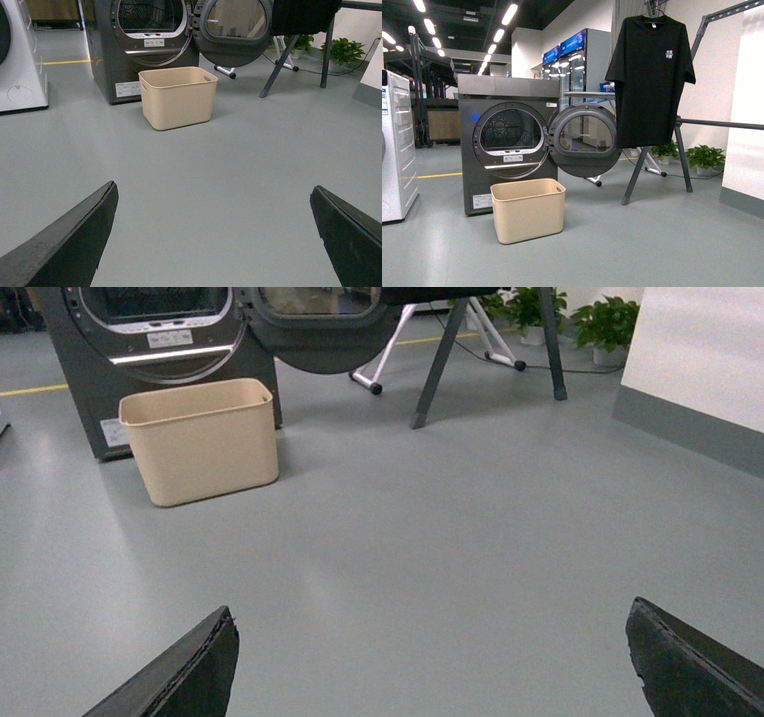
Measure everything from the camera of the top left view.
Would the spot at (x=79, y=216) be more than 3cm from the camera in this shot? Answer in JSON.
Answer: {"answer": true}
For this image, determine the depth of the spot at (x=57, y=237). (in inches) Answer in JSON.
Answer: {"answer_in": 3}
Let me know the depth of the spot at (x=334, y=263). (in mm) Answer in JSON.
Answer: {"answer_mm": 87}
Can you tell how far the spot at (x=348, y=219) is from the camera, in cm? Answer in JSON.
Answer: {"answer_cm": 8}
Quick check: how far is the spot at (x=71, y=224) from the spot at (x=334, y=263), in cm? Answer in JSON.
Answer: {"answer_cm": 9}
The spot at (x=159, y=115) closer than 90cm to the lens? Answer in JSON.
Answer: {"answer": false}
